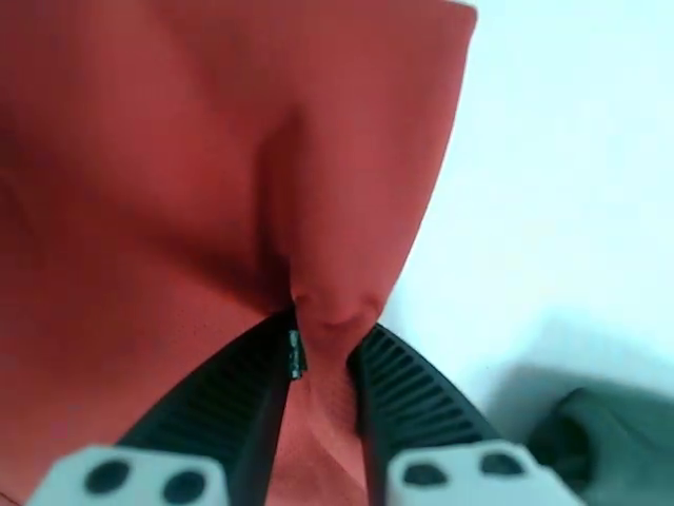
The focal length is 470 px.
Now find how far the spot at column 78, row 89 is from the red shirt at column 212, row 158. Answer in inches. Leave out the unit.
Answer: 1.3
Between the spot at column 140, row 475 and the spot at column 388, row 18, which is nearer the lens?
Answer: spot at column 140, row 475
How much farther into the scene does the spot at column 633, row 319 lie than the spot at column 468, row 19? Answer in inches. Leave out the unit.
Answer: 1.3
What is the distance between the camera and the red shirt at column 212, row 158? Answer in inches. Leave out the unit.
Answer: 4.7
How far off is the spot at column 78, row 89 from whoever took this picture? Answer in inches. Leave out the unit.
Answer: 4.4
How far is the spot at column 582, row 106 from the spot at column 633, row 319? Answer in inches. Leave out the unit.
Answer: 2.6
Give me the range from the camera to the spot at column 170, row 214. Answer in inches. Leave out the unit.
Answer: 4.9
